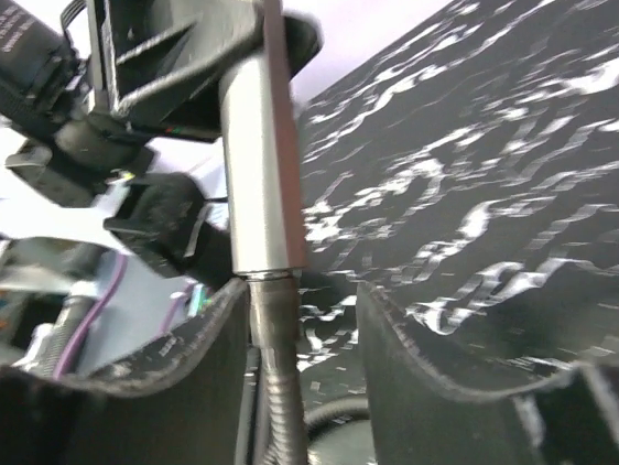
**Question:** What depth would a depth sensor at the camera report for the surface at [15, 56], in centimetres? A rough figure will do.
**Answer:** 25 cm

**Question:** what depth is the surface at [265, 230] at
(in centimetres) A rough figure will do.
**Answer:** 16 cm

**Question:** How long would a straight line from the surface at [512, 122] to the surface at [478, 88] be, in centimetres? A rough figure will do.
**Answer:** 6 cm

**Question:** For this photo, is the surface at [478, 14] or the surface at [478, 88] closer to the camera?
**Answer:** The surface at [478, 88]

**Question:** Give me the depth of the surface at [557, 237]. (in centimetres) A rough figure will do.
**Answer:** 27 cm

**Question:** I'd like the distance from the camera to the surface at [512, 122]. (in centimetres) A rough figure will do.
**Answer:** 34 cm

**Question:** Give the 3D distance separating the surface at [478, 14] and the surface at [557, 237]. (in centimetres) A rough figure will do.
**Answer:** 29 cm

